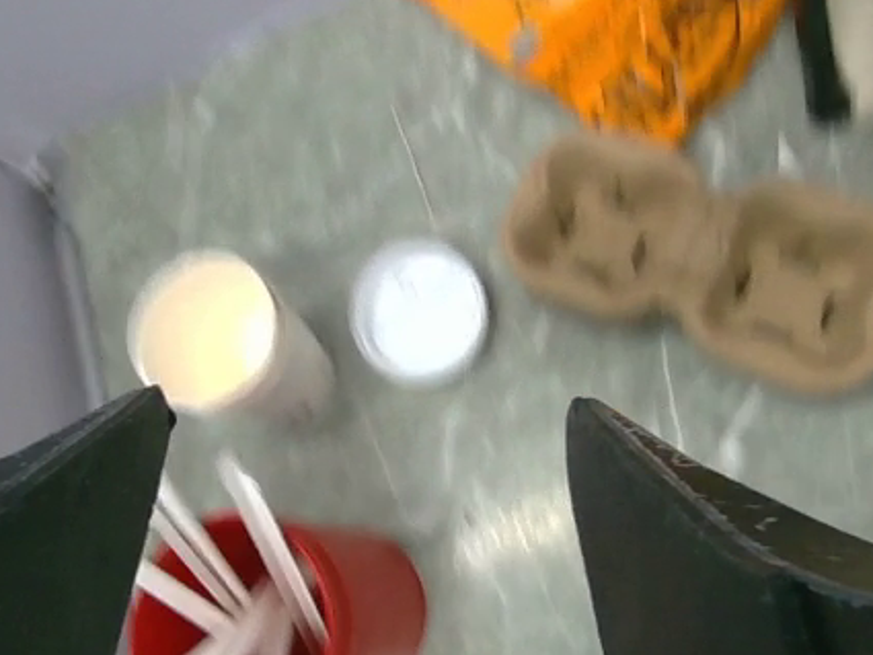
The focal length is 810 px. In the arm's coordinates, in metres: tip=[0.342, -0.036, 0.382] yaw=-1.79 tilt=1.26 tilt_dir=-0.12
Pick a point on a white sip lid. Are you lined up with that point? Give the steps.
White sip lid: at (420, 315)
Spot straight below the gripper: (569, 556)
Error right in the picture ≈ -0.086 m
Error up in the picture ≈ 0.155 m
Picture right, in the arm's axes = (cos(yaw), sin(yaw)) = (cos(-1.79), sin(-1.79)) = (-0.217, -0.976)
Picture up, in the arm's axes = (-sin(yaw), cos(yaw)) = (0.976, -0.217)
Move = error right × picture right + error up × picture up = -0.086 × (-0.217, -0.976) + 0.155 × (0.976, -0.217) = (0.170, 0.050) m
Target = tip + move = (0.342, -0.036) + (0.170, 0.050) = (0.512, 0.014) m
Length of the move = √(0.170² + 0.050²) = 0.177 m
Lined up (within 0.02 m)? 0.177 ≥ 0.02, so no
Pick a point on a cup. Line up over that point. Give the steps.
Cup: at (226, 350)
Spot straight below the gripper: (569, 556)
Error right in the picture ≈ -0.165 m
Error up in the picture ≈ 0.102 m
Picture right, in the arm's axes = (cos(yaw), sin(yaw)) = (cos(-1.79), sin(-1.79)) = (-0.217, -0.976)
Picture up, in the arm's axes = (-sin(yaw), cos(yaw)) = (0.976, -0.217)
Move = error right × picture right + error up × picture up = -0.165 × (-0.217, -0.976) + 0.102 × (0.976, -0.217) = (0.135, 0.139) m
Target = tip + move = (0.342, -0.036) + (0.135, 0.139) = (0.477, 0.103) m
Length of the move = √(0.135² + 0.139²) = 0.194 m
Already lined up (within 0.02 m)? 0.194 ≥ 0.02, so no
